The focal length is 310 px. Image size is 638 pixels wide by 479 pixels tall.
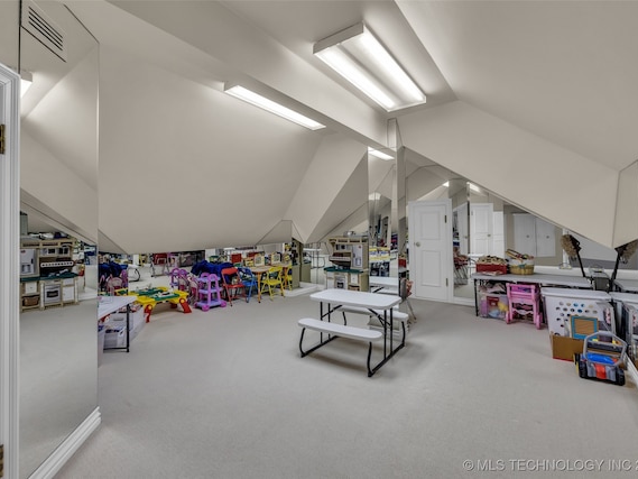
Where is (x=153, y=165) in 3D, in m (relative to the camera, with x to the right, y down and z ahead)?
(-2.12, -0.94, 3.90)

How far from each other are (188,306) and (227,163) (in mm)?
2535

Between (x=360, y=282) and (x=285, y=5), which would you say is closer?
(x=285, y=5)

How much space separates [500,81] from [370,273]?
295cm

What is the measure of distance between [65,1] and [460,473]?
363cm

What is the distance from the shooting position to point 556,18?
1.61 m

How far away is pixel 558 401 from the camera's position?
2528mm

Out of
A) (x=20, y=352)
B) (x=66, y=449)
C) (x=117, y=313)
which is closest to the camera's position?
(x=20, y=352)

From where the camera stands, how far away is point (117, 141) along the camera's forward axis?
11.2 ft

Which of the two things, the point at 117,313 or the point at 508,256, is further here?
the point at 508,256

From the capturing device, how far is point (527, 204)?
3.89m

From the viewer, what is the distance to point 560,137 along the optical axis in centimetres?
321

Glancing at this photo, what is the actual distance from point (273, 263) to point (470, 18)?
5.79 m

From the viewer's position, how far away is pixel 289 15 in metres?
2.33

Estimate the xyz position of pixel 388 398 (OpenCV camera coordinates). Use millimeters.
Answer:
(558, 1291, 2545)

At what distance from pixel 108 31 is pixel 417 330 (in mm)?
4530

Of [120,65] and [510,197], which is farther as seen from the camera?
[510,197]

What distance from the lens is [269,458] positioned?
1855mm

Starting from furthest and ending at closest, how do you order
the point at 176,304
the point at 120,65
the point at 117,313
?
the point at 176,304, the point at 117,313, the point at 120,65

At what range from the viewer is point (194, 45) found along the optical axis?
6.80ft

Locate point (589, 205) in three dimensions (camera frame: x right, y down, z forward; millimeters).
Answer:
(2867, -358, 3409)

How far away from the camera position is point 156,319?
479cm

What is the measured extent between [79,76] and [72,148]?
0.47 m
